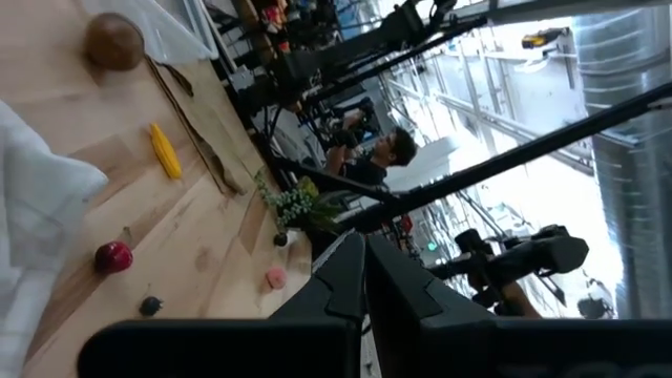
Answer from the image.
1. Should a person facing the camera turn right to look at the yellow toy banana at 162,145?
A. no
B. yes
B.
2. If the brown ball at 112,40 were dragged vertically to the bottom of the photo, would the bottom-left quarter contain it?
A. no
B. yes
B.
